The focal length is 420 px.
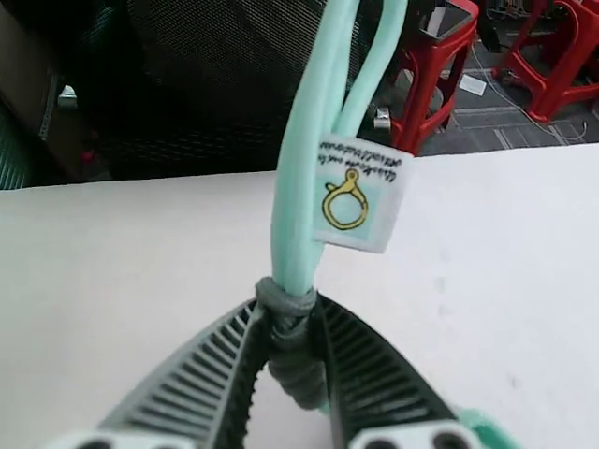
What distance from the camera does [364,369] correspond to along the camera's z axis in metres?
0.100

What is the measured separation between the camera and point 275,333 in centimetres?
12.5

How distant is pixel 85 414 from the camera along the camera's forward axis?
0.329 meters

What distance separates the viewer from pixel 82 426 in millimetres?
325

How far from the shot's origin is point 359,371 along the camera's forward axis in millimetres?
99

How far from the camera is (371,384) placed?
95 millimetres

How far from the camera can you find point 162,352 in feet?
1.184
